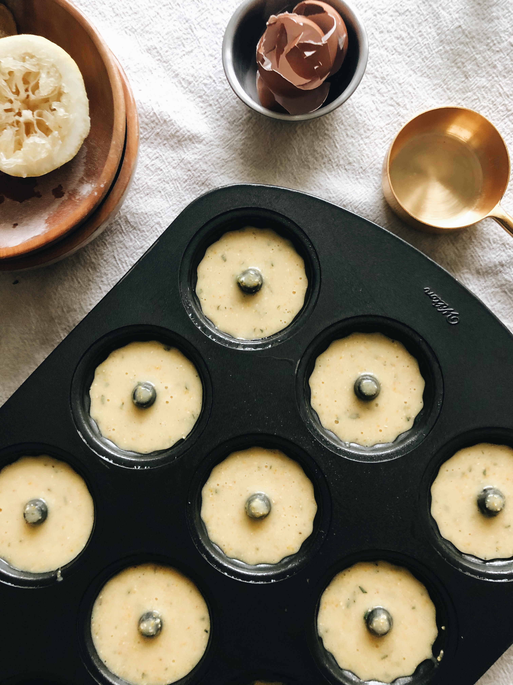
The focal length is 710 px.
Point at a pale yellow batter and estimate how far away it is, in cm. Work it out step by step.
Pixel: (354, 628)
Endpoints: (335, 576), (417, 665)
Span in the image = √((417 − 335)² + (665 − 576)²) = 121 px
Actual span ≈ 5.5 cm
Depth = focal length × actual span / span in the image = 710 × 5.5 / 121 = 32.3 cm
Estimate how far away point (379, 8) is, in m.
0.35
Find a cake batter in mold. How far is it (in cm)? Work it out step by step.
Pixel: (258, 506)
Endpoints: (238, 451), (279, 561)
Span in the image = √((279 − 238)² + (561 − 451)²) = 117 px
Actual span ≈ 5.4 cm
Depth = focal length × actual span / span in the image = 710 × 5.4 / 117 = 32.8 cm
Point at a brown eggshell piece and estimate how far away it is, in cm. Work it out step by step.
Pixel: (293, 54)
Endpoints: (286, 12), (297, 88)
Span in the image = √((297 − 286)² + (88 − 12)²) = 77 px
Actual span ≈ 3.3 cm
Depth = focal length × actual span / span in the image = 710 × 3.3 / 77 = 30.4 cm
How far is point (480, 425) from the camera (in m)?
0.32
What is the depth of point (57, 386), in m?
0.32
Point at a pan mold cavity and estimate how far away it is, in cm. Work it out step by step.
Pixel: (374, 392)
Endpoints: (311, 342), (430, 429)
Span in the image = √((430 − 311)² + (429 − 342)²) = 147 px
Actual span ≈ 6.6 cm
Depth = focal length × actual span / span in the image = 710 × 6.6 / 147 = 31.9 cm
